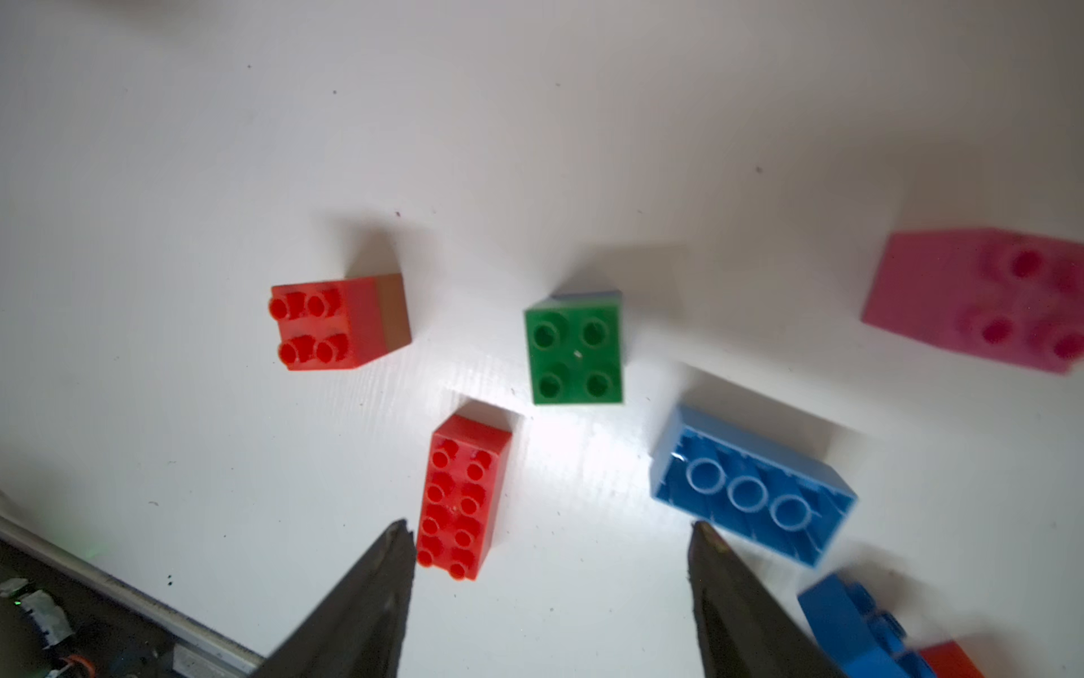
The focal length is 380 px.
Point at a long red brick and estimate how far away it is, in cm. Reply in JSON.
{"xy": [463, 496], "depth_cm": 15.9}
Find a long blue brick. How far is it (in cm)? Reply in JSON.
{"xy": [753, 485], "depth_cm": 13.9}
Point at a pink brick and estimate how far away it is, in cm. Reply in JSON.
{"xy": [985, 299], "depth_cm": 10.3}
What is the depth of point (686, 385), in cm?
15.4
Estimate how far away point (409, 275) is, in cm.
16.6
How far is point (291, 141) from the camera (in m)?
0.164
